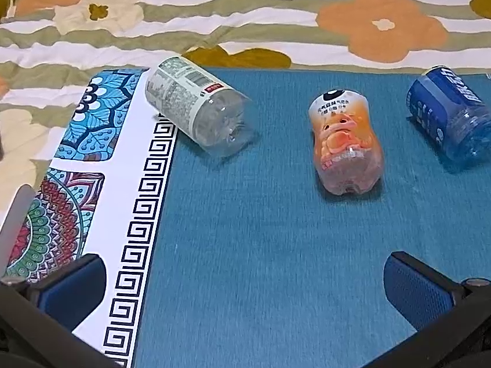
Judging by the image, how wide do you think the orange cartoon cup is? 5.3 cm
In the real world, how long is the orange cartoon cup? 9.3 cm
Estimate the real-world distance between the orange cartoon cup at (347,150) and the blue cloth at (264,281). 12.4 cm
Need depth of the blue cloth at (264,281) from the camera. 33.0 cm
